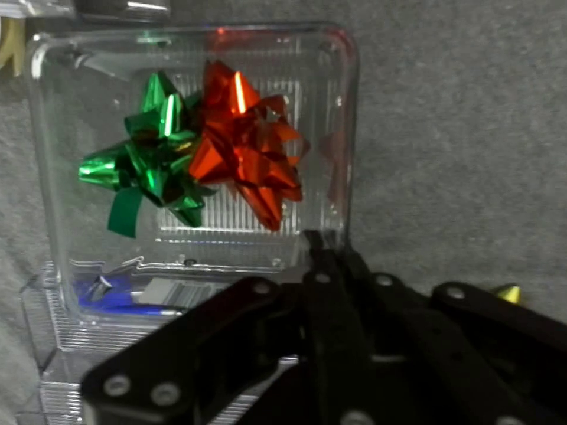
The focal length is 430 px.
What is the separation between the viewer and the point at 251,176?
15.4 cm

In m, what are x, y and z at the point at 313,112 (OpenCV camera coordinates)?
(0.014, -0.047, 0.206)

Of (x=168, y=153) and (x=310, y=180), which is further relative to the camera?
(x=310, y=180)

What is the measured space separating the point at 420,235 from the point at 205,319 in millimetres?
220

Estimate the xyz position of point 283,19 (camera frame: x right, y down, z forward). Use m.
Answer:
(0.000, -0.110, 0.249)

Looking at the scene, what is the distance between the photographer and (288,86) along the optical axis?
201 millimetres

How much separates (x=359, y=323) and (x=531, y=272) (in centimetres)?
24.9

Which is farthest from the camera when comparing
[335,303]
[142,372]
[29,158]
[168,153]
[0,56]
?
[29,158]

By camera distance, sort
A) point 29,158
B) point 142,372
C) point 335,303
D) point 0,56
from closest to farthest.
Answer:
point 142,372
point 335,303
point 0,56
point 29,158

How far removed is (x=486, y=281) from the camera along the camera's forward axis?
0.305 metres

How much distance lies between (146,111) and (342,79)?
0.093 metres

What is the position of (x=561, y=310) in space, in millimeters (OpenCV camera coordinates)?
(190, 67, 311)

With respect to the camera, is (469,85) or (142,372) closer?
(142,372)

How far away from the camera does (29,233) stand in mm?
315

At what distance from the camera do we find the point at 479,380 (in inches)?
3.22

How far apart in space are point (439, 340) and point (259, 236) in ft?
0.435

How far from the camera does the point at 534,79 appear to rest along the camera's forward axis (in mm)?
256

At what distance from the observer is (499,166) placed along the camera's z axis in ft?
0.903

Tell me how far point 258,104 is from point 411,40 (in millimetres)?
140

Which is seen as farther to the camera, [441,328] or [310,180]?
[310,180]

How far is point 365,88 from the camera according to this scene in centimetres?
26.1

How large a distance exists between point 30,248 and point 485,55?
0.335 m

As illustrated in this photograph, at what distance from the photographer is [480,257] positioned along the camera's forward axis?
299mm
